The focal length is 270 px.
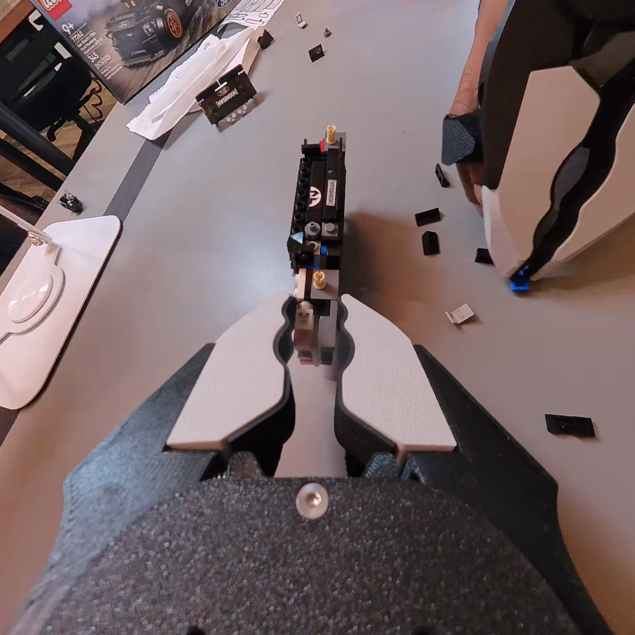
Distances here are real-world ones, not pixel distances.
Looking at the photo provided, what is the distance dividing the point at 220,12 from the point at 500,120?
23.08 inches

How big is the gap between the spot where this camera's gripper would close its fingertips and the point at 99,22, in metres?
0.55

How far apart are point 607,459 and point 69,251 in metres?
0.50

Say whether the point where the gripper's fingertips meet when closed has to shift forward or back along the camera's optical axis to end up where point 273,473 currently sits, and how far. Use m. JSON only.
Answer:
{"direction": "forward", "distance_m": 0.019}

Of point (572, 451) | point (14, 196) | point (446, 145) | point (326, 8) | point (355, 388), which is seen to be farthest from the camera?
point (14, 196)

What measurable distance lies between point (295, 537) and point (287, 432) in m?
0.03

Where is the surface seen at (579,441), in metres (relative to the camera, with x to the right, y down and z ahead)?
(0.123, 0.058, 0.125)

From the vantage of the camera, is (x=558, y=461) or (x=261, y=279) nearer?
(x=558, y=461)

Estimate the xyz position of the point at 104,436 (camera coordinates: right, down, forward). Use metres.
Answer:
(-0.170, 0.095, 0.213)

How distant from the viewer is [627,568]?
107 millimetres

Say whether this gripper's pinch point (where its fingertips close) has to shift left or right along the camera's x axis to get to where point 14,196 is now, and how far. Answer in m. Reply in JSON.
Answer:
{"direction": "left", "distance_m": 1.538}

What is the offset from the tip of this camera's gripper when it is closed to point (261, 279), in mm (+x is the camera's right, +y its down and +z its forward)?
(-46, -22, 78)

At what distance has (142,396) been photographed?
216mm

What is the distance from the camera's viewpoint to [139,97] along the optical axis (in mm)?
442

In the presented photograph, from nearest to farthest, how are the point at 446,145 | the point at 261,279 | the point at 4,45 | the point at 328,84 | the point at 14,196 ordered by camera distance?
the point at 446,145 < the point at 261,279 < the point at 328,84 < the point at 4,45 < the point at 14,196

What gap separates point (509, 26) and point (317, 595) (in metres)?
0.17

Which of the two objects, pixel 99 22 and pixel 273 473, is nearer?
pixel 273 473

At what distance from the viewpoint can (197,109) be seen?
0.36 m

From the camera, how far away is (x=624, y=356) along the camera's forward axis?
0.13 meters

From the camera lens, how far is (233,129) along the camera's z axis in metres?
0.32

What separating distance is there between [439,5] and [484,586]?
1.472 ft

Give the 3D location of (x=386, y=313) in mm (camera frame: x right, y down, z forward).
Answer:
(46, -3, 178)

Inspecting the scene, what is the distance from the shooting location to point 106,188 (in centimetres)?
36.4

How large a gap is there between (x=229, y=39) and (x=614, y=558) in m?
0.62

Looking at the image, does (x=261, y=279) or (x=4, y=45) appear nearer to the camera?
(x=261, y=279)

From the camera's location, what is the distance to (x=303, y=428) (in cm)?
16.8

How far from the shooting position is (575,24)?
9.1 cm
